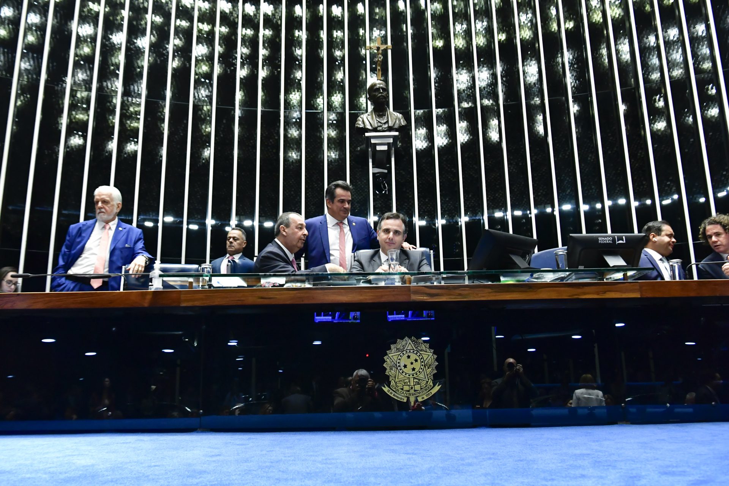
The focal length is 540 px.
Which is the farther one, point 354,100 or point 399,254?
point 354,100

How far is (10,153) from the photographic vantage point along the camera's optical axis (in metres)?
5.58

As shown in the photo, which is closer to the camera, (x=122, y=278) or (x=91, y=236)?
(x=122, y=278)

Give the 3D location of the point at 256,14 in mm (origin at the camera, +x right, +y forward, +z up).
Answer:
(-1360, 6824, 2886)

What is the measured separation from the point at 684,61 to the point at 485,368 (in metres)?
5.40

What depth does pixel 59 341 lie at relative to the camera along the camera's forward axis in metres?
2.42

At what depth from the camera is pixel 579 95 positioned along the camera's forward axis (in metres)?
6.32

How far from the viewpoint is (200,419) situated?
7.49 feet

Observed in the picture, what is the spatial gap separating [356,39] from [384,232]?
464 cm

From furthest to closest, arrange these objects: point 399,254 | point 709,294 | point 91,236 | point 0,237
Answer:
1. point 0,237
2. point 91,236
3. point 399,254
4. point 709,294

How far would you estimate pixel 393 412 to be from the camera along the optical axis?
224 cm

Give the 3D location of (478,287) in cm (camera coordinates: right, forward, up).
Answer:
(46, 218, -18)

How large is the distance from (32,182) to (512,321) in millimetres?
5354

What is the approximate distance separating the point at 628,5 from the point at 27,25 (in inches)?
268

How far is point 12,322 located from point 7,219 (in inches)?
144

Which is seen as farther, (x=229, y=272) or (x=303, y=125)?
(x=303, y=125)

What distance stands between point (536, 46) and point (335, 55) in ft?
8.13

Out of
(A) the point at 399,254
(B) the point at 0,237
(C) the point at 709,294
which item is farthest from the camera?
(B) the point at 0,237

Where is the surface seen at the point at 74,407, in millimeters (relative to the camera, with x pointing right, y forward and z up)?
(-1255, 2334, -711)

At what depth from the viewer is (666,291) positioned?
2248mm

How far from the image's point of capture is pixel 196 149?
6285 mm

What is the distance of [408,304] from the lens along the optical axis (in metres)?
2.30

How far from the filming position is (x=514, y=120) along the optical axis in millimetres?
6418
